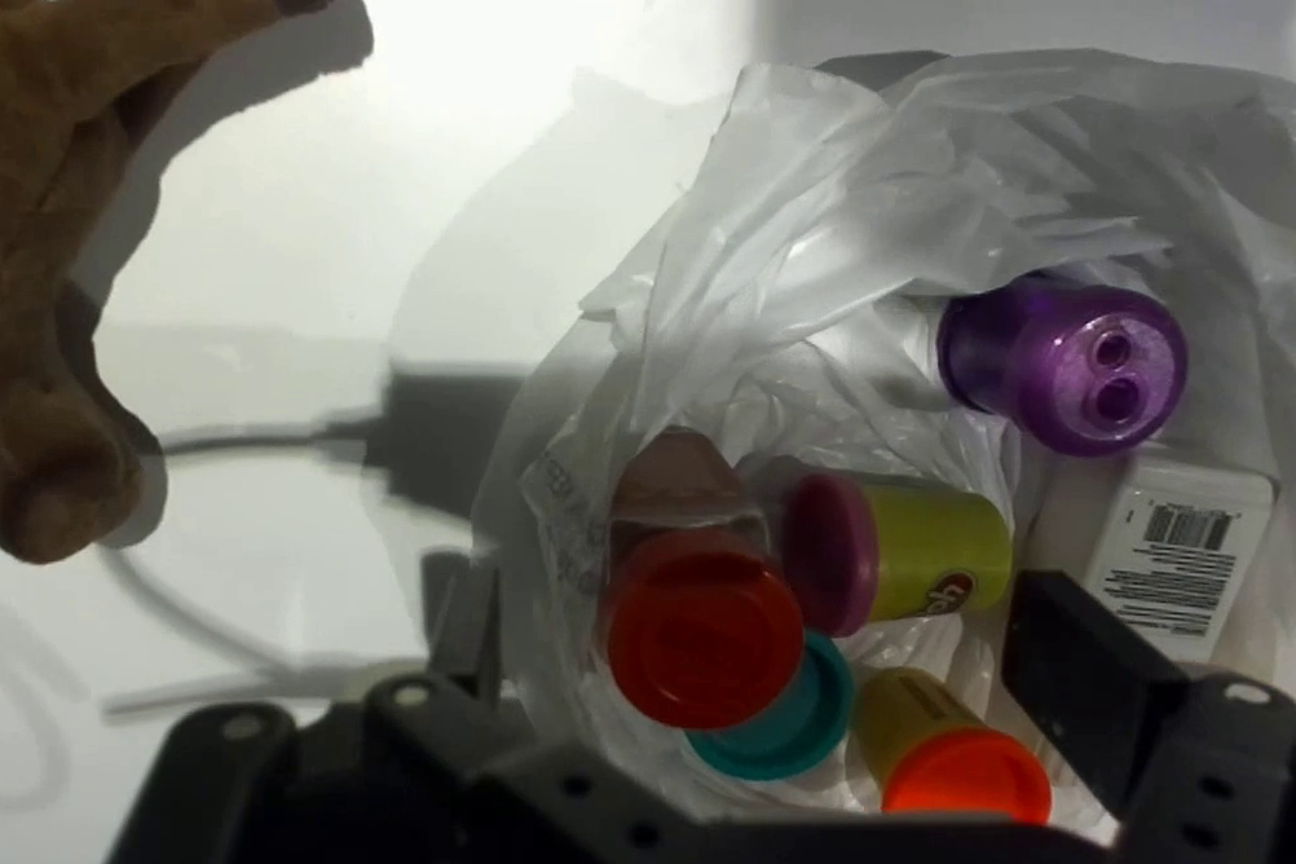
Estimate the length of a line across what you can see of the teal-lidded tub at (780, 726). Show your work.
Actual size: about 4.8 cm
Edge pixels: (722, 773), (849, 669)
Size in the image = sqrt((849 - 722)^2 + (773 - 669)^2) = 164 px
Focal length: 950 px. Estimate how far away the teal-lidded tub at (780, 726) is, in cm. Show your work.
Depth = focal length * actual size / size in the image = 950 * 4.8 / 164 = 27.8 cm
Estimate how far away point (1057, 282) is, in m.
0.258
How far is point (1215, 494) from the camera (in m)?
0.283
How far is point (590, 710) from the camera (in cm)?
24.4
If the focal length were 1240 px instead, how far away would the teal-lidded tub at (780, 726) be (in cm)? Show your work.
Depth = focal length * actual size / size in the image = 1240 * 4.8 / 164 = 36.3 cm
